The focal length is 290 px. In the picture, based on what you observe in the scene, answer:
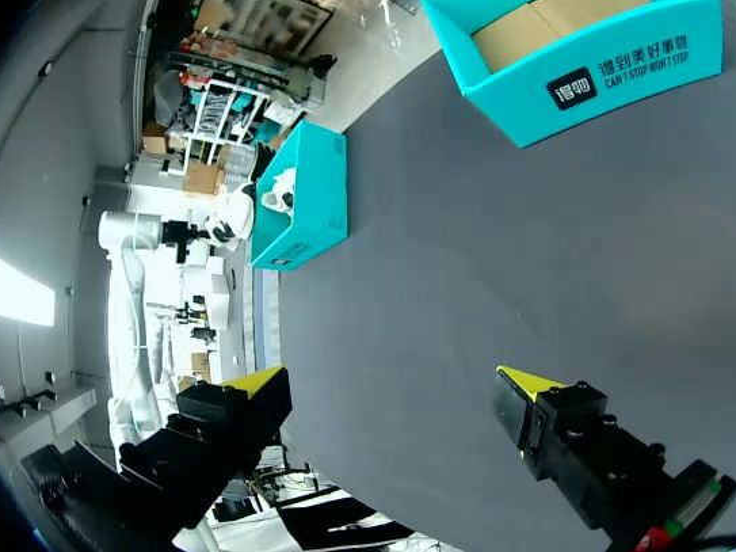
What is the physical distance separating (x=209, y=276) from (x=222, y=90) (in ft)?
7.471

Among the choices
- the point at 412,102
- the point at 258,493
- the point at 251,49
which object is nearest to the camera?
the point at 412,102

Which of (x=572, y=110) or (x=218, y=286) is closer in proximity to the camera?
(x=572, y=110)

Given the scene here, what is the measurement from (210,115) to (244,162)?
1.136 m

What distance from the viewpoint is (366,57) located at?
222.8cm

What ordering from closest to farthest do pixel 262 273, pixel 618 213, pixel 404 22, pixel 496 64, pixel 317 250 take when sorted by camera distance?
pixel 618 213
pixel 496 64
pixel 317 250
pixel 262 273
pixel 404 22

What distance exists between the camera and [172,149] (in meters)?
3.766

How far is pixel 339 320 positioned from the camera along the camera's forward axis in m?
0.657

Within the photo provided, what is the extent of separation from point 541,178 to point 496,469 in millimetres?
410

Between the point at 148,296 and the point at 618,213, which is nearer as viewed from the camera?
the point at 618,213

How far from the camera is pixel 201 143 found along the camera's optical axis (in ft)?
12.132

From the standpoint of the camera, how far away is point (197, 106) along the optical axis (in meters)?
2.668

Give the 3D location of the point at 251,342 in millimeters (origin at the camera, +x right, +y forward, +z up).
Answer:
(-608, 1365, -344)

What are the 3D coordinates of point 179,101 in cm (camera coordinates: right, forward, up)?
(-229.2, 233.8, 201.0)

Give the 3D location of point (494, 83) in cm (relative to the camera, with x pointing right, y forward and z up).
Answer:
(12.2, 21.6, 19.3)

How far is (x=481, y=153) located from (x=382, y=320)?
1.119 feet

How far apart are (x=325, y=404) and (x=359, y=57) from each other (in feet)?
10.101

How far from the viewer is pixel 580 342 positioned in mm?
251

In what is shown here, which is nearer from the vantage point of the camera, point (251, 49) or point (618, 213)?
point (618, 213)

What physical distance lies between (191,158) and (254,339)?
430.9 cm

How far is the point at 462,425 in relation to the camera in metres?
0.368

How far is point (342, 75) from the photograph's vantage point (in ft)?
8.438

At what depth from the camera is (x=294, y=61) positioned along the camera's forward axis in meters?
2.755
